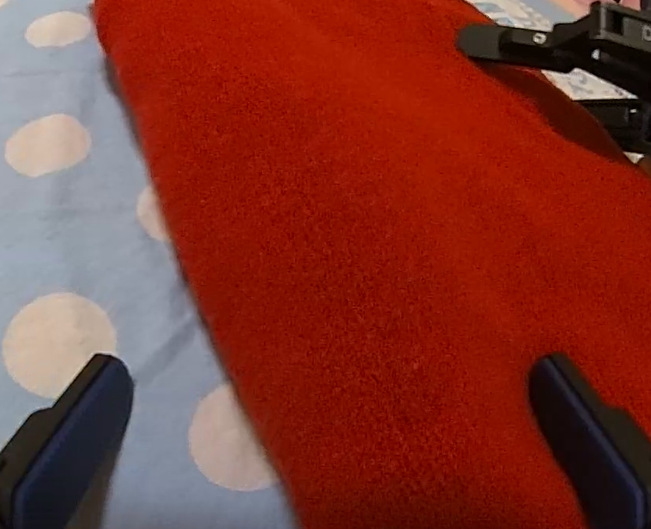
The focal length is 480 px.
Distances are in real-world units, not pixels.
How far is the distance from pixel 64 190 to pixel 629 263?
0.185 metres

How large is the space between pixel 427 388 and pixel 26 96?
16.0 centimetres

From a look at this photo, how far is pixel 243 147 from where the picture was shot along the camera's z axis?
12.1 cm

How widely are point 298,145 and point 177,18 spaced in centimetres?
6.7

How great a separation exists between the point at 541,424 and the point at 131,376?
3.81 inches

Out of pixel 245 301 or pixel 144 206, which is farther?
pixel 144 206

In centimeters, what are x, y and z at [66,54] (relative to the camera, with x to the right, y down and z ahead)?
(-10.3, -8.1, 15.6)

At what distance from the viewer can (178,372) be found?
0.371ft

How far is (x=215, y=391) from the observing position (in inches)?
4.48

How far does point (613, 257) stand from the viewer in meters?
0.142

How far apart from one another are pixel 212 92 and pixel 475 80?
0.119 meters

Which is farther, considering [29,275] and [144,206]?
[144,206]

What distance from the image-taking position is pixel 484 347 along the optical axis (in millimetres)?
109

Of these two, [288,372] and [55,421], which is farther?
[288,372]

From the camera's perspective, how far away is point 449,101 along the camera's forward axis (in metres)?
0.174

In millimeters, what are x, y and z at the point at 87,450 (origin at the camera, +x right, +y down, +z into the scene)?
(-49, 40, 85)

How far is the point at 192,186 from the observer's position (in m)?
0.122

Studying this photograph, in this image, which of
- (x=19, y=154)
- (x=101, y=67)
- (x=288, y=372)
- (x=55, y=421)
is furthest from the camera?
(x=101, y=67)

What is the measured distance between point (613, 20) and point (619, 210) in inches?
2.96

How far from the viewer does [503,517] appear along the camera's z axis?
8.5cm

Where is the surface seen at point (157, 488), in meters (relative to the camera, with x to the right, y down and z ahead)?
(-0.038, 0.051, 0.095)

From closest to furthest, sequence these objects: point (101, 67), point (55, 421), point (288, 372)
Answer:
point (55, 421), point (288, 372), point (101, 67)

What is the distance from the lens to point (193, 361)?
116 millimetres
